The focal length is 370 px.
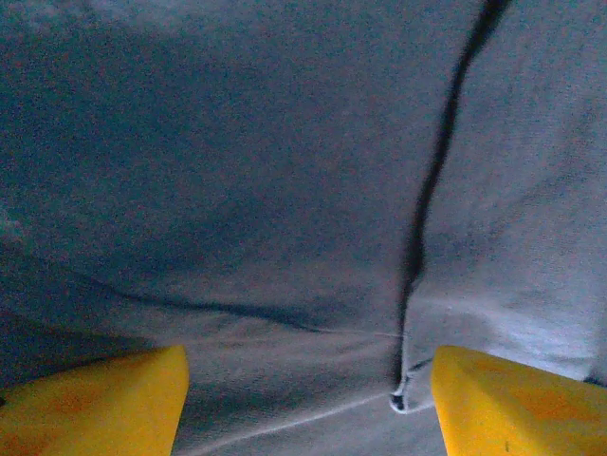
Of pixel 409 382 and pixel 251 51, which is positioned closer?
pixel 251 51

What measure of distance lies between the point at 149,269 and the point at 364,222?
0.051m

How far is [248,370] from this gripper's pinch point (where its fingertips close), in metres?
0.024

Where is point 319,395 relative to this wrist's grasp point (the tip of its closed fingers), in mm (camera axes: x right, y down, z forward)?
(4, 22, 30)

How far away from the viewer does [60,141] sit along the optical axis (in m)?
0.061

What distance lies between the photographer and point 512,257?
0.118 metres

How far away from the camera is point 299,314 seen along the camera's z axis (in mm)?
101

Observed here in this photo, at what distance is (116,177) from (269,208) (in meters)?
0.031

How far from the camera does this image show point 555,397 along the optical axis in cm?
6.9

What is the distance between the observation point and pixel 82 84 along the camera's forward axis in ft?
0.190

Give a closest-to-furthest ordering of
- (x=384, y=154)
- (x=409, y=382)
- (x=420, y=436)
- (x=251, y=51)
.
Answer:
(x=251, y=51), (x=384, y=154), (x=409, y=382), (x=420, y=436)

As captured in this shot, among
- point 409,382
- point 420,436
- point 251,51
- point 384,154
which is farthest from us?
point 420,436

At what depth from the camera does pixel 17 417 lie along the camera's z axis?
5.9 centimetres

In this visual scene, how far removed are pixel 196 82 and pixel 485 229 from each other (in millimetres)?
88

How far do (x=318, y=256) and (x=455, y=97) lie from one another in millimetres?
49

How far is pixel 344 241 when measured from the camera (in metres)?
0.093

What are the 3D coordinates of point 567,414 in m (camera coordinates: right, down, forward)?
(0.046, 0.032, 0.063)

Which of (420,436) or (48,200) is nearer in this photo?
(48,200)

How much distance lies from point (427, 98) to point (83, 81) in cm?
6.6

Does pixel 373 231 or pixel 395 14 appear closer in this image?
pixel 395 14

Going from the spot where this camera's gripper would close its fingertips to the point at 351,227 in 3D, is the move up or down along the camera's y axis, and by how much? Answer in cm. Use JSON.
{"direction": "up", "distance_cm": 3.4}

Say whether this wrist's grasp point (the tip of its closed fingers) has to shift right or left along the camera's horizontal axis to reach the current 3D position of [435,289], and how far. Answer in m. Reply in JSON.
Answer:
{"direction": "right", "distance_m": 0.039}

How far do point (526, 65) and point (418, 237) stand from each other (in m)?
0.047

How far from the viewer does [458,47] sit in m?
0.077

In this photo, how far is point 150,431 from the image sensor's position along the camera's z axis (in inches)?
2.92

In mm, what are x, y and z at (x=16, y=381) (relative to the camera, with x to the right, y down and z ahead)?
(-63, 34, 80)

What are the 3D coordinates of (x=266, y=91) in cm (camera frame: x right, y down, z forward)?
(-0.7, -2.5, 6.8)
